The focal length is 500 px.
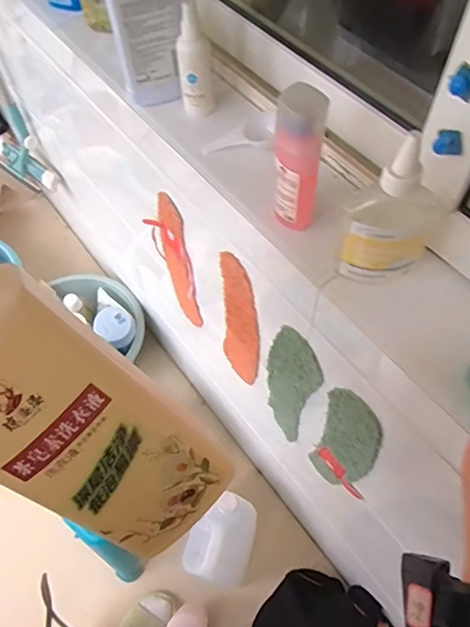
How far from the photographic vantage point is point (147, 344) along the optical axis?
147.1 cm

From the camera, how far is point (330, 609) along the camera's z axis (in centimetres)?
110.5

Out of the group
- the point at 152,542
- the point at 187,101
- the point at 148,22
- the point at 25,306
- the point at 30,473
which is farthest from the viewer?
the point at 187,101

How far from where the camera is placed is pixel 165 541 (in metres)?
0.341

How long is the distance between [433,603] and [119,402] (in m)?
0.266

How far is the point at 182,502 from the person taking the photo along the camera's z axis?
33.3 cm

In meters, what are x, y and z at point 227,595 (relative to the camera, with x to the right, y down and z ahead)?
(-0.017, 0.672, 1.189)

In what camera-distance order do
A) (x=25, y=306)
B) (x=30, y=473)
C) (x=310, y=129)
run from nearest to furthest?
(x=25, y=306), (x=30, y=473), (x=310, y=129)

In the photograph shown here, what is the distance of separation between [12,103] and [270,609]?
1.402m

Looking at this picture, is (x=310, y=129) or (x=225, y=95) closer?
(x=310, y=129)

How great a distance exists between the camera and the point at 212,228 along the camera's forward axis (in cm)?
163.2

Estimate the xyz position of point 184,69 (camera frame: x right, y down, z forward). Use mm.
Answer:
(-60, -289, 600)

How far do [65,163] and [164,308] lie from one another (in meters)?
0.482

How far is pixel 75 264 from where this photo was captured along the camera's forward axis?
175.4 centimetres

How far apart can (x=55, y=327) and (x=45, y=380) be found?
29 millimetres

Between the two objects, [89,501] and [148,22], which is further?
[148,22]

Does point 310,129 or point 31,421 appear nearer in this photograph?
point 31,421

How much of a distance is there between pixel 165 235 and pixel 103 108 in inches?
31.98

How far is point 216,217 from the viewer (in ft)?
5.308

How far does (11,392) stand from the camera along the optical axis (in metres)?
0.251

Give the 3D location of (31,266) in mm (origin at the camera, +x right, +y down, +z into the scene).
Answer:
(-715, -165, 1753)

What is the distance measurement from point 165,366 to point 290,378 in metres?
0.821

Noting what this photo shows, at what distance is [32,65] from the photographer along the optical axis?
4.781 feet
